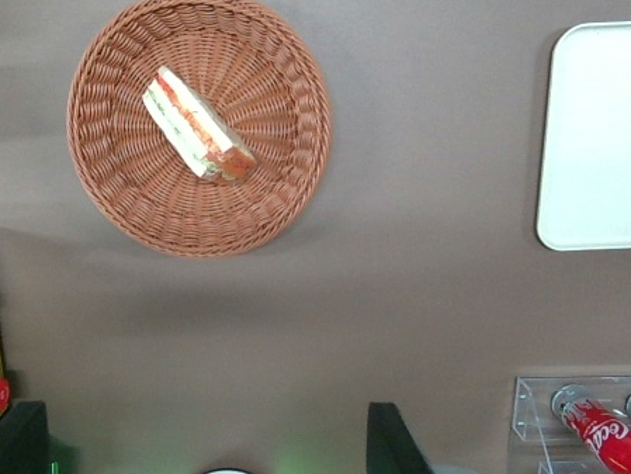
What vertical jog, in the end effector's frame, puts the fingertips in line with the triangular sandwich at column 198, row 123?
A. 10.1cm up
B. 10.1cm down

A.

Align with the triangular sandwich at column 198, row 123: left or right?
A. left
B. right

A.

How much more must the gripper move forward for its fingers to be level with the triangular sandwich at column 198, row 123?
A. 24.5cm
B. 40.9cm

B.

